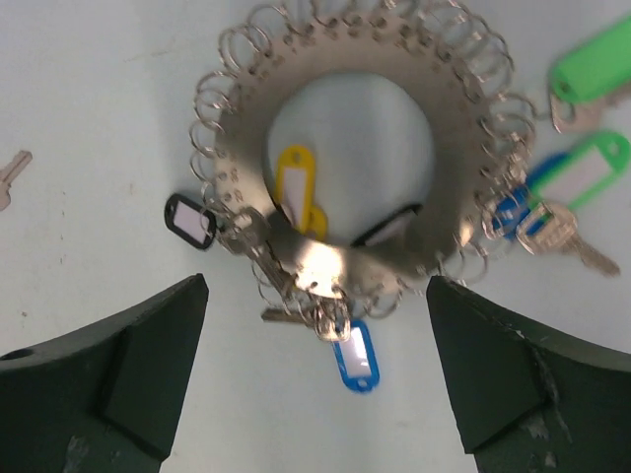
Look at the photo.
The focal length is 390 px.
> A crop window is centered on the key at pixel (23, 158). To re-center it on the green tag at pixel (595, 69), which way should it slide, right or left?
right
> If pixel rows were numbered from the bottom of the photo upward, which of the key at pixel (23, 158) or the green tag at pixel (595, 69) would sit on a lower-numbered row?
the key
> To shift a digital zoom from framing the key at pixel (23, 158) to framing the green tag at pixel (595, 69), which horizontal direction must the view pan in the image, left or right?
right
